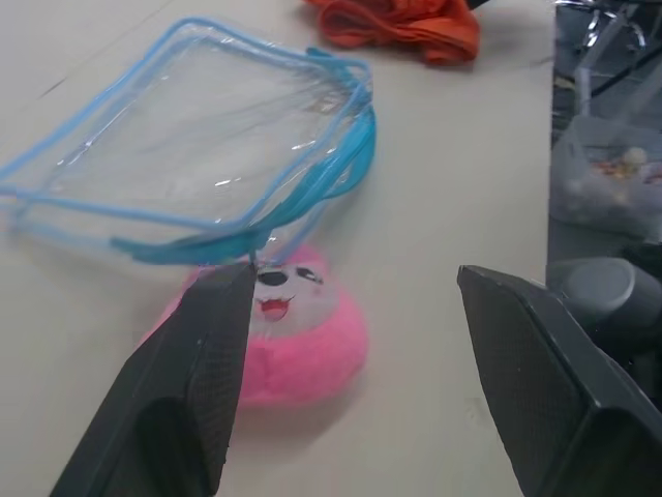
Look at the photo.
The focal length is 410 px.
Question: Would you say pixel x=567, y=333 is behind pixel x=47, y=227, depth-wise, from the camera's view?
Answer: No

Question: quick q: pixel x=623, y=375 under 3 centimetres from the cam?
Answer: No

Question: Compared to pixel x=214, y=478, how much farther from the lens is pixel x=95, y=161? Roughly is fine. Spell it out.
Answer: Twenty centimetres

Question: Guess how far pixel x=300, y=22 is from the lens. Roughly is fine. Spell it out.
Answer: Thirty-nine centimetres

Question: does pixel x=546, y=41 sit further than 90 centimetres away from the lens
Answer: No

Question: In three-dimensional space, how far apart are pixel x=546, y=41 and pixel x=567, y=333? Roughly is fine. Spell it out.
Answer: Forty-four centimetres

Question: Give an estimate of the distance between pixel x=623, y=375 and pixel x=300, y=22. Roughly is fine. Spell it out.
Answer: Forty-one centimetres

